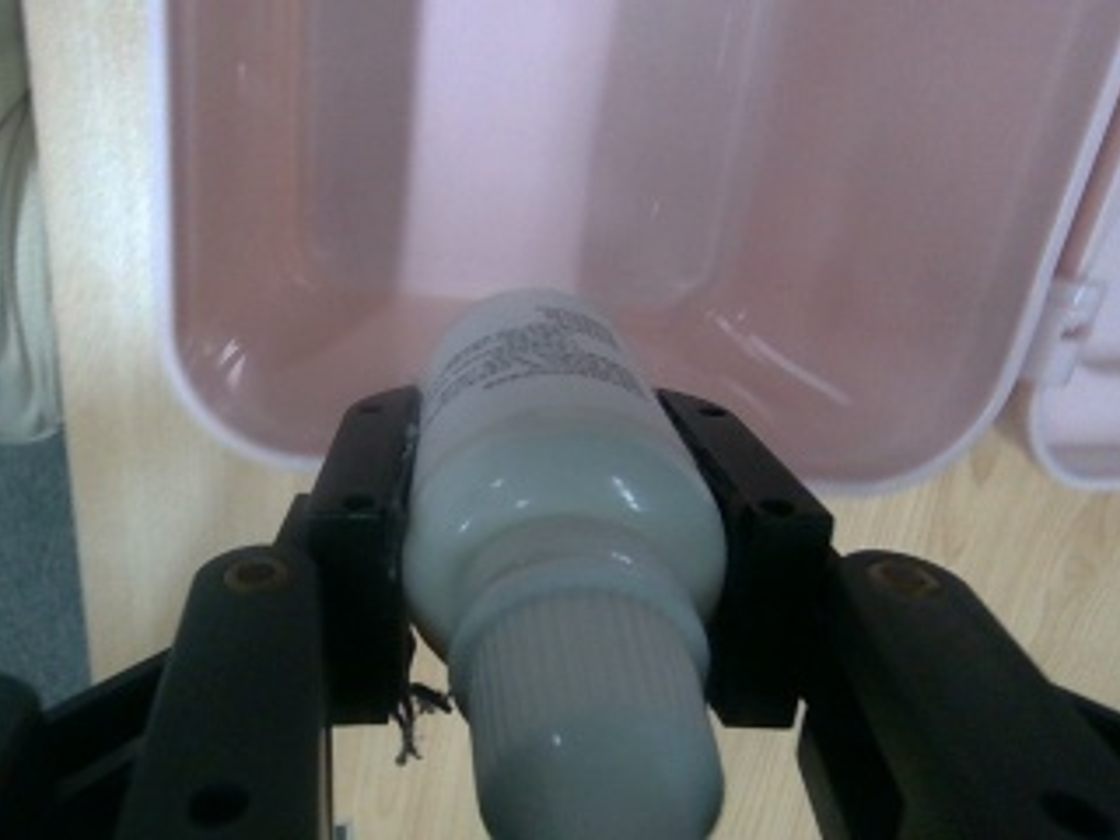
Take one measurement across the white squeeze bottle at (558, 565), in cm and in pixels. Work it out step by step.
Actual size ≈ 3.1 cm
Edge pixels: (407, 565), (722, 565)
Apparent size = 722 − 407 = 315 px
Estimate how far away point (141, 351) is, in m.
0.26
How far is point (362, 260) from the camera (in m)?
0.25
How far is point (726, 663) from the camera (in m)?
0.08
